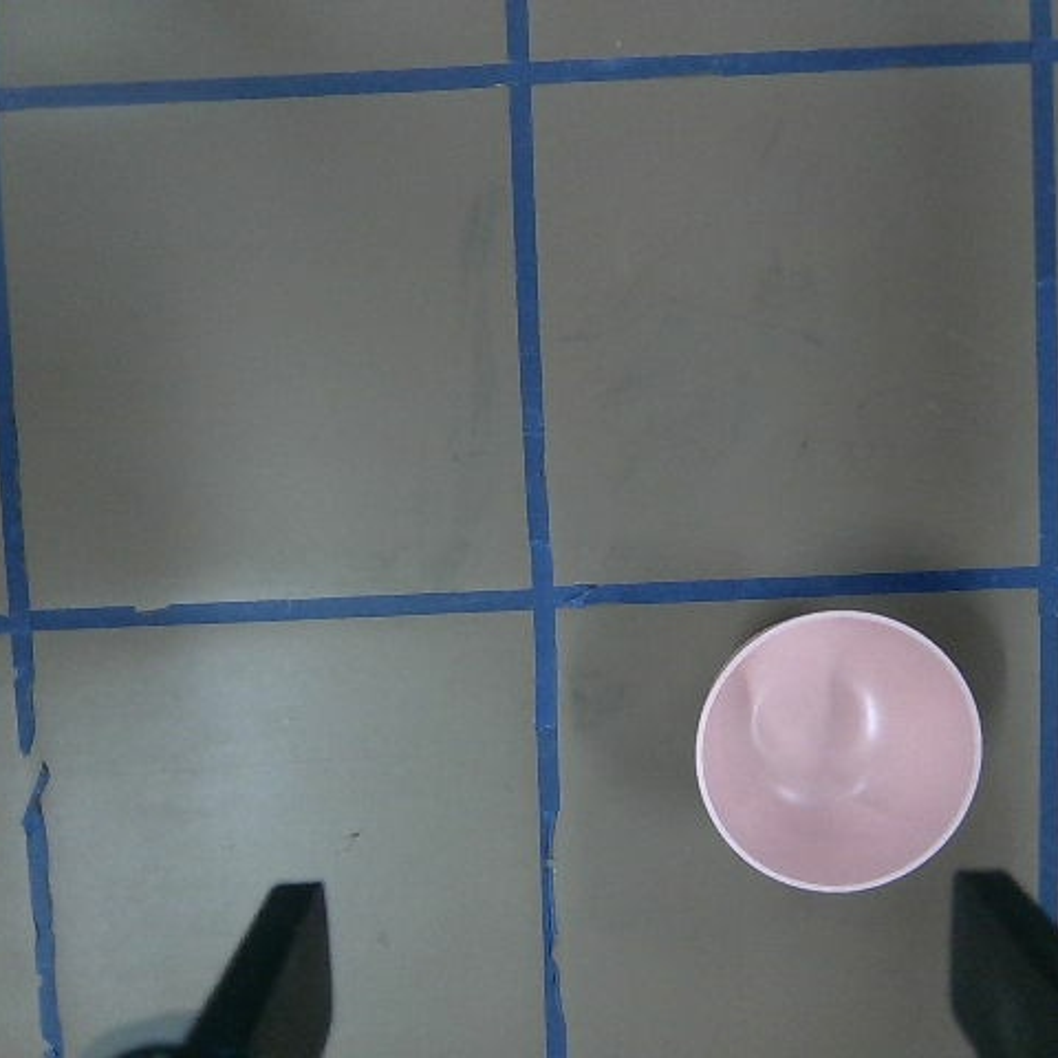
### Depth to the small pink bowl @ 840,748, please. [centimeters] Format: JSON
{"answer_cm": 47.6}

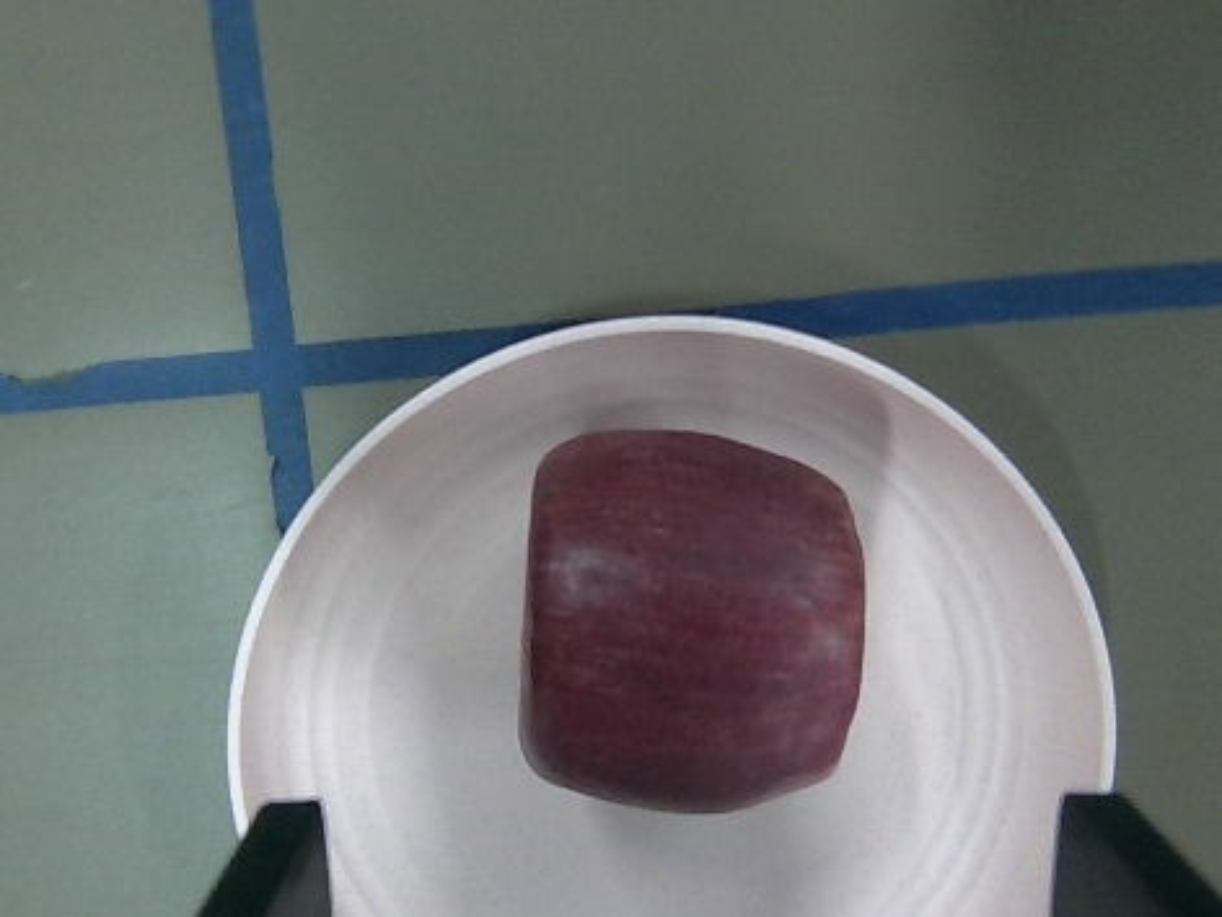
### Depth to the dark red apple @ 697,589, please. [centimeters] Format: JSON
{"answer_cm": 21.0}

